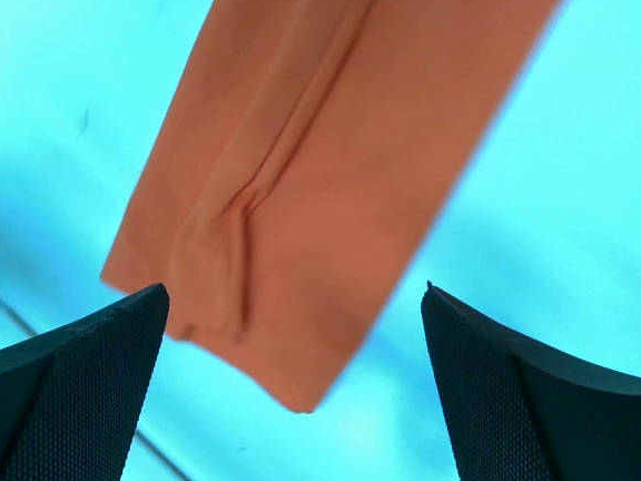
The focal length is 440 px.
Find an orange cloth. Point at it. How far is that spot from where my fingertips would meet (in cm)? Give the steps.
Where the fingertips would meet: pixel (293, 295), depth: about 14.9 cm
Orange cloth: pixel (336, 100), depth: about 29.4 cm
Ahead = object depth - fingertip depth = 29.4 - 14.9 = 14.5 cm
Right of the fingertips: about 2.3 cm
Down from the fingertips: about -11.3 cm
Distance = sqrt(ahead^2 + right^2 + down^2) = sqrt(14.5^2 + 2.3^2 + (-11.3)^2) = 18.5 cm
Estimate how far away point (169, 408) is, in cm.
34.3
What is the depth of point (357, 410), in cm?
31.3
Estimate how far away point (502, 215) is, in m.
0.285
